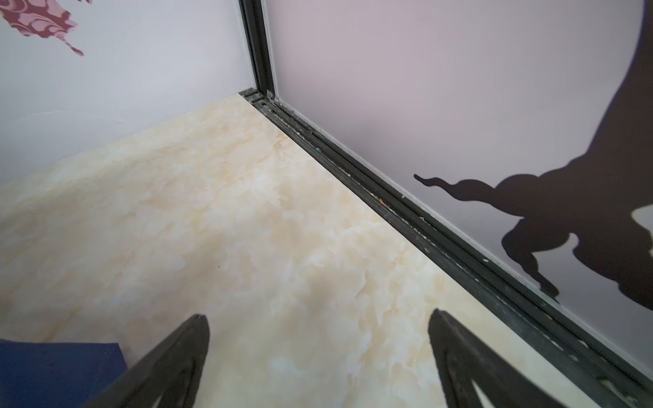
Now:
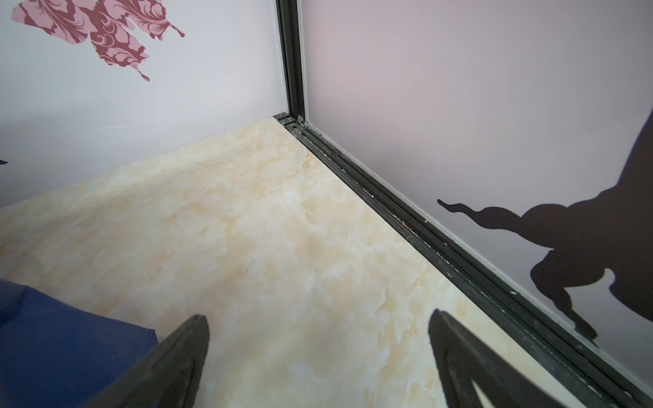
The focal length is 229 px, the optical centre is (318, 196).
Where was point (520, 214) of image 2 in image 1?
[494, 185]
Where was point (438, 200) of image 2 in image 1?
[414, 175]
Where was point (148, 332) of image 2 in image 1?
[109, 348]
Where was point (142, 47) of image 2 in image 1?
[66, 12]
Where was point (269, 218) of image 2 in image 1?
[240, 207]
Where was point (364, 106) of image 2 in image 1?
[336, 78]
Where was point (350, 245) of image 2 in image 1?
[327, 229]
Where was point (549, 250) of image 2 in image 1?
[520, 218]
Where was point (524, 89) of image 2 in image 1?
[500, 55]
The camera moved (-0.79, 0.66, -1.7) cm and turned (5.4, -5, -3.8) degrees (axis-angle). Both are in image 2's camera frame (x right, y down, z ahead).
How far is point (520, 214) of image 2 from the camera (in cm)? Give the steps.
Match in image 1: (494, 185)
Lens distortion: small
With the camera's turn undone = (494, 185) rotated by (-5.4, 5, 3.8) degrees = (528, 220)
Shift in x = 528 - 520 = 8 px, too small to triangulate
Depth ≈ 24.0 cm
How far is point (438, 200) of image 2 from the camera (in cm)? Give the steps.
Match in image 1: (414, 175)
Lens distortion: small
With the camera's turn undone = (414, 175) rotated by (-5.4, 5, 3.8) degrees = (439, 204)
Shift in y = 204 - 200 = 4 px, too small to triangulate
Depth ≈ 32.3 cm
